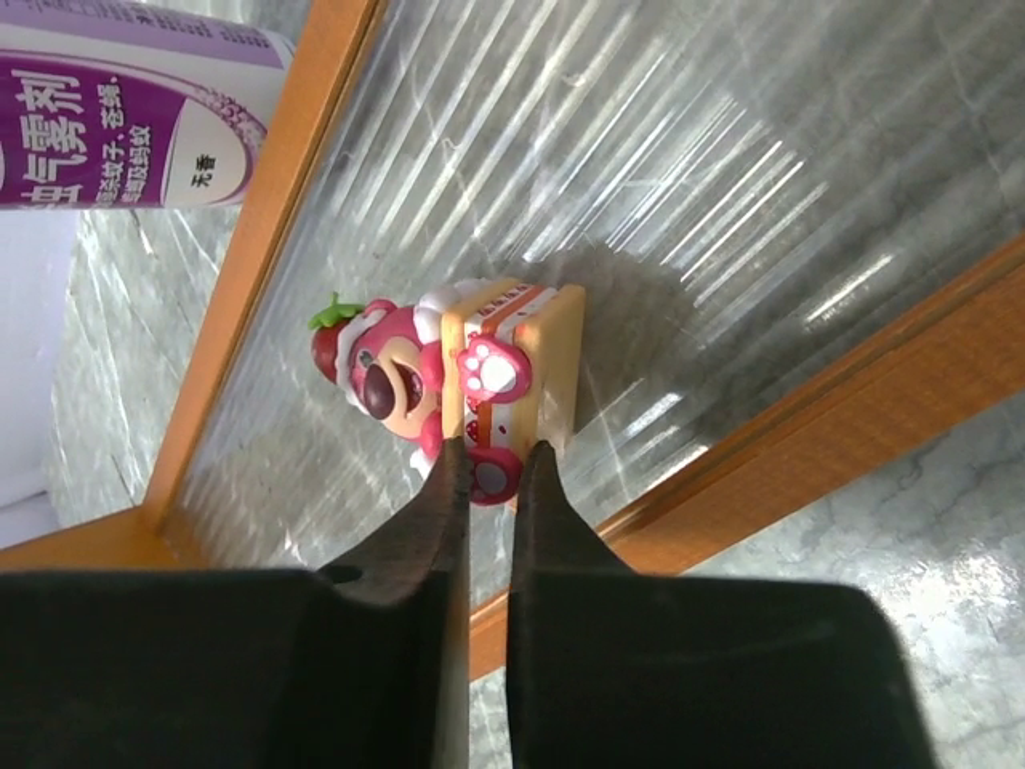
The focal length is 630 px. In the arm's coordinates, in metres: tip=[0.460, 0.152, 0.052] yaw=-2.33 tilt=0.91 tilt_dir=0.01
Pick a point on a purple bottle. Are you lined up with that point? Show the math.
Purple bottle: at (136, 135)
Where the gripper would land if lowered vertically: (574, 429)
Offset right in the picture ≈ -0.127 m
Offset up in the picture ≈ 0.079 m
Picture right, in the arm's axes = (cos(yaw), sin(yaw)) = (cos(-2.33), sin(-2.33)) = (-0.688, -0.725)
Picture up, in the arm's axes = (-sin(yaw), cos(yaw)) = (0.725, -0.688)
Move = offset right × picture right + offset up × picture up = -0.127 × (-0.688, -0.725) + 0.079 × (0.725, -0.688) = (0.145, 0.038) m
Target = tip + move = (0.460, 0.152) + (0.145, 0.038) = (0.605, 0.190) m
Distance to move = √(0.145² + 0.038²) = 0.150 m
Lined up (within 0.02 m)? 0.150 ≥ 0.02, so no
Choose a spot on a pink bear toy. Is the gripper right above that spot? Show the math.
Pink bear toy: at (425, 377)
Where the gripper would land if lowered vertically: (574, 429)
Offset right in the picture ≈ -0.014 m
Offset up in the picture ≈ 0.020 m
Picture right, in the arm's axes = (cos(yaw), sin(yaw)) = (cos(-2.33), sin(-2.33)) = (-0.688, -0.725)
Picture up, in the arm's axes = (-sin(yaw), cos(yaw)) = (0.725, -0.688)
Move = offset right × picture right + offset up × picture up = -0.014 × (-0.688, -0.725) + 0.020 × (0.725, -0.688) = (0.024, -0.004) m
Target = tip + move = (0.460, 0.152) + (0.024, -0.004) = (0.484, 0.148) m
Distance to move = √(0.024² + (-0.004)²) = 0.024 m
Lined up (within 0.02 m)? 0.024 ≥ 0.02, so no
